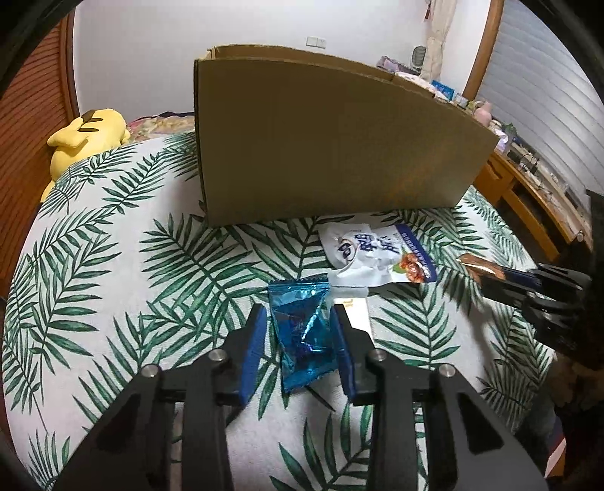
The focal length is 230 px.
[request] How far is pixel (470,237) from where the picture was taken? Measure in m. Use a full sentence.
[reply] Pixel (470,237) is at a depth of 0.24 m.
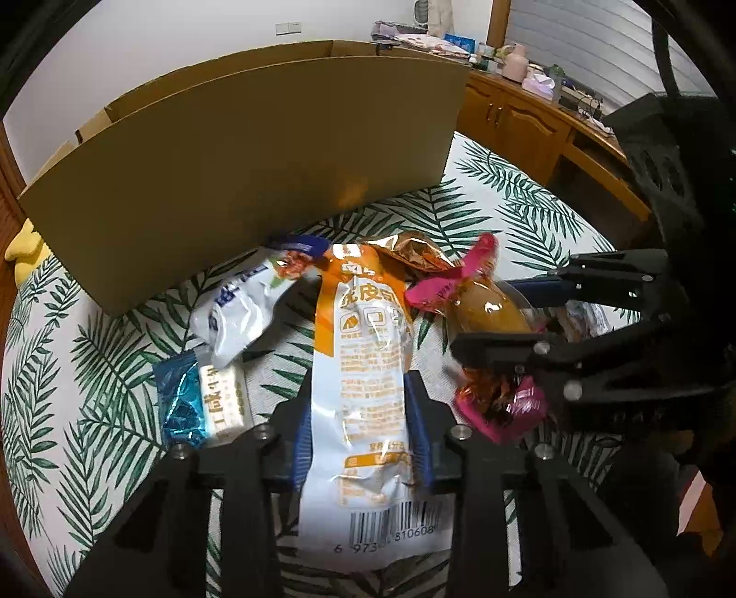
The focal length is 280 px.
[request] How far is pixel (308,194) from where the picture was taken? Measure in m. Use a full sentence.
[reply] Pixel (308,194) is at a depth of 0.18 m.
